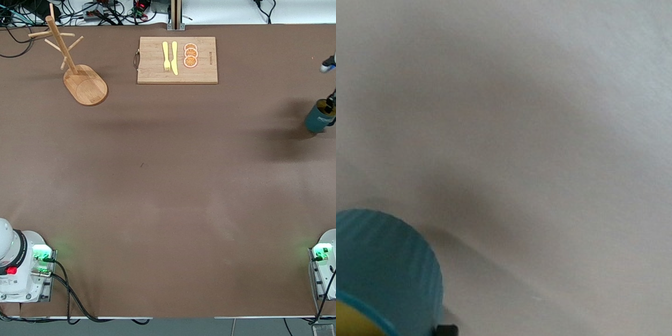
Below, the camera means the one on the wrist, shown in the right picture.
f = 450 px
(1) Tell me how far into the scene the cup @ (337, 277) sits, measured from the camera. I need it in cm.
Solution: 12.0
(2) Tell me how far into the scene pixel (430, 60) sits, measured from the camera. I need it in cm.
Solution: 20.5
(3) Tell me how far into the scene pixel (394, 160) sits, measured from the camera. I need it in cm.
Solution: 21.7
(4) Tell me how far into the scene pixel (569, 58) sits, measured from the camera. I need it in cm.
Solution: 19.8
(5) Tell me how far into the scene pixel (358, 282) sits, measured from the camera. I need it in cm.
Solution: 12.3
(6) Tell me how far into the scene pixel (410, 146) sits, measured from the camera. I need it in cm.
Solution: 21.4
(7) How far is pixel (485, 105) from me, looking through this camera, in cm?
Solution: 20.6
